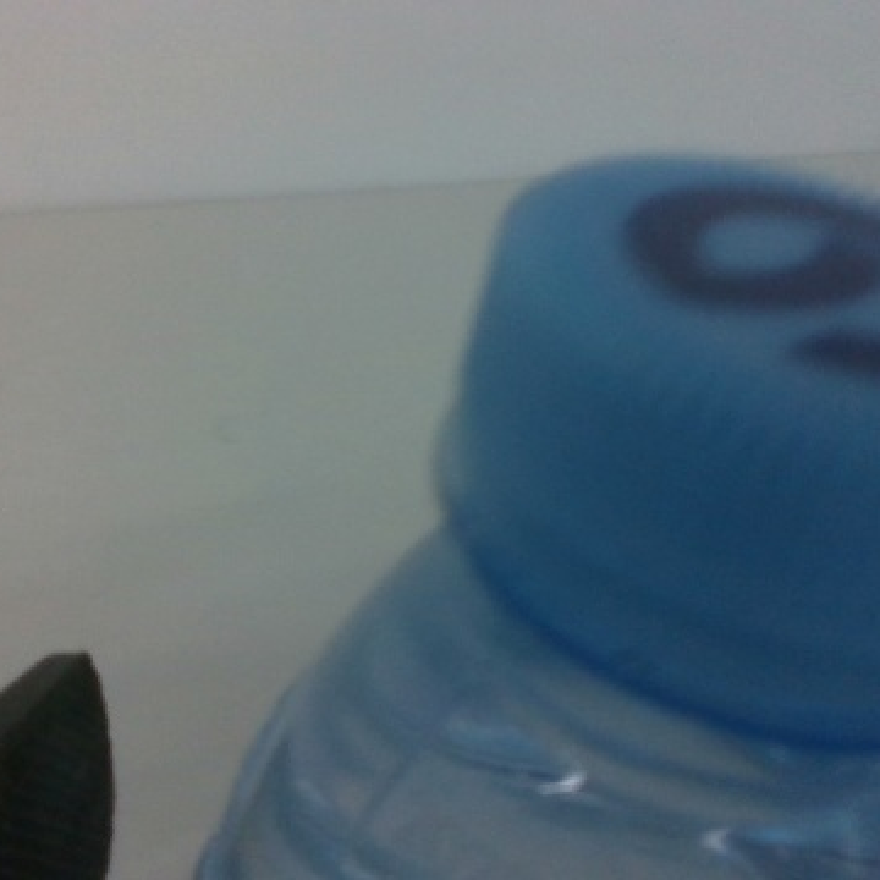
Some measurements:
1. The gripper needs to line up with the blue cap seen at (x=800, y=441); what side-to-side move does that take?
Right: 12.1 cm.
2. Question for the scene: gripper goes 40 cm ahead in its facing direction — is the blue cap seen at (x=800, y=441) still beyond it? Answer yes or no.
No.
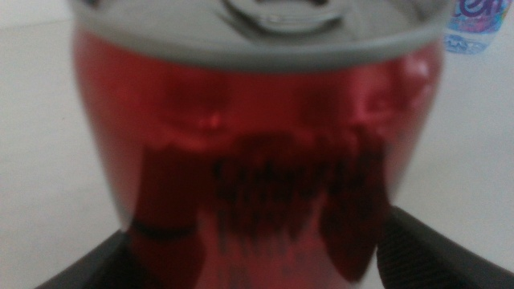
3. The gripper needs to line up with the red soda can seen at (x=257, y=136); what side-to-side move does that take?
Left: 0.4 cm.
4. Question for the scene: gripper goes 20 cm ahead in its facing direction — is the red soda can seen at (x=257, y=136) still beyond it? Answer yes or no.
No.
